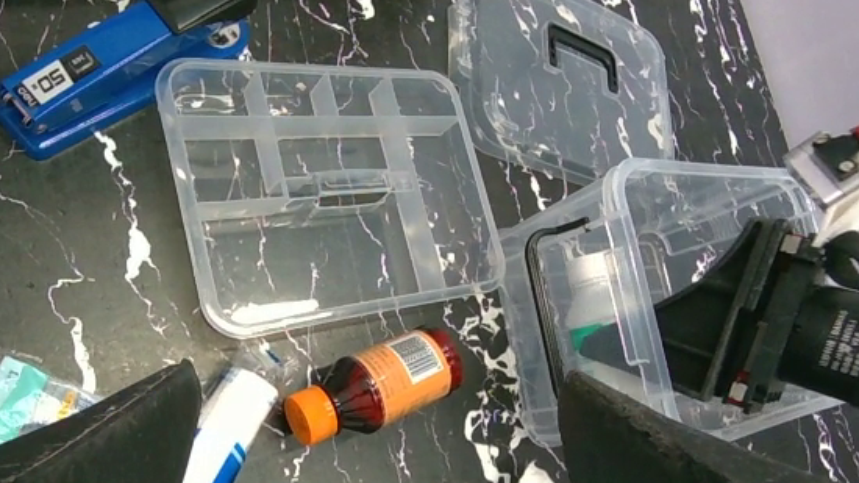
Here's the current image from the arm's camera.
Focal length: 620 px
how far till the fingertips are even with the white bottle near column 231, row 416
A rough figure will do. 0.07 m
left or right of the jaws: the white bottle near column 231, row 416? left
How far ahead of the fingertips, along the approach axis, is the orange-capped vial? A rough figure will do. 0.10 m
